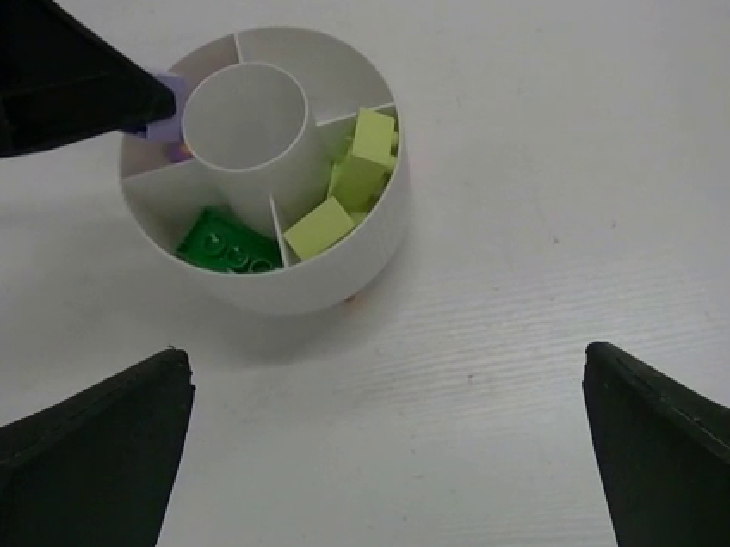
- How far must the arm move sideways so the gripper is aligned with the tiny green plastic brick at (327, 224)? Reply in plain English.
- With respect to the gripper tips, the lateral displacement of the tiny green plastic brick at (327, 224) is 3.4 centimetres left.
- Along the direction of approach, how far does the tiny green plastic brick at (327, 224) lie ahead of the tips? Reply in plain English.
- The gripper's remaining advance to be level with the tiny green plastic brick at (327, 224) is 15.0 centimetres.
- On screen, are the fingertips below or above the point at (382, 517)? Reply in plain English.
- In the photo, the fingertips are above the point at (382, 517).
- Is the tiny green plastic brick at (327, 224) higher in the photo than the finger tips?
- Yes.
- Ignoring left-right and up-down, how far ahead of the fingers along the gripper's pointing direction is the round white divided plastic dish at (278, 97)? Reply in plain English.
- Moving straight along its axis, the tool tip reaches the level of the round white divided plastic dish at (278, 97) after 21.0 centimetres.
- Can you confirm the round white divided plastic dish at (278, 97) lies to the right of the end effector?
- No.
